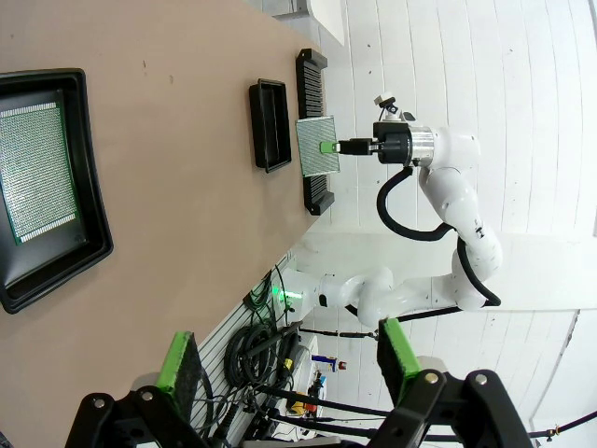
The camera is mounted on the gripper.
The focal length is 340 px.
Which is nearest the camera out of the spot at (209, 322) and the spot at (572, 225)?
Answer: spot at (209, 322)
distance from the spot at (209, 322) to the spot at (329, 262)? Use centimetres. Number only.
Answer: 182
What's the length of the vector from the spot at (520, 228) to the spot at (444, 94)? Use centimetres. Number only.
Answer: 93
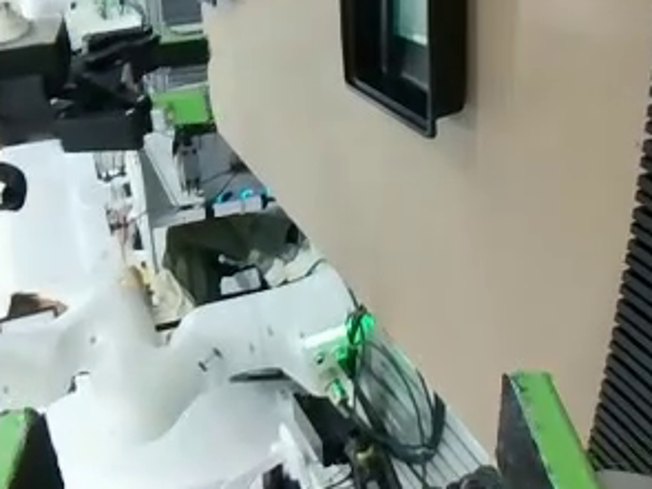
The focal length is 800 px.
Which is nearest the camera out of the spot at (332, 131) and the spot at (414, 266)?
Answer: spot at (414, 266)
distance from the spot at (93, 167) to the spot at (206, 204)? Use centimetres. Number only.
Answer: 56
What's the length of the vector from the spot at (93, 131) to the spot at (288, 251)? Use centimetres. Number only.
Answer: 289
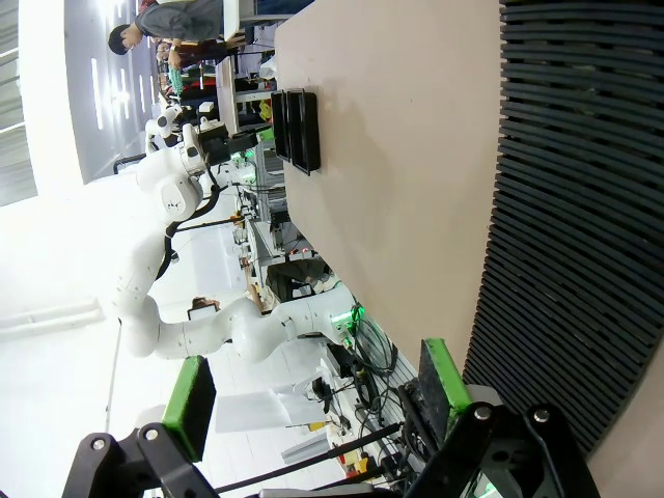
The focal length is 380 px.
Which is nearest the camera out of the spot at (417, 54) and the spot at (606, 263)?
Answer: spot at (606, 263)
distance from the spot at (508, 86) to the spot at (270, 255)? Use centimetres. Number only.
Answer: 297
What's the length of the vector from the spot at (568, 172) to the spot at (417, 54)? Use centimetres. Number only.
Answer: 25
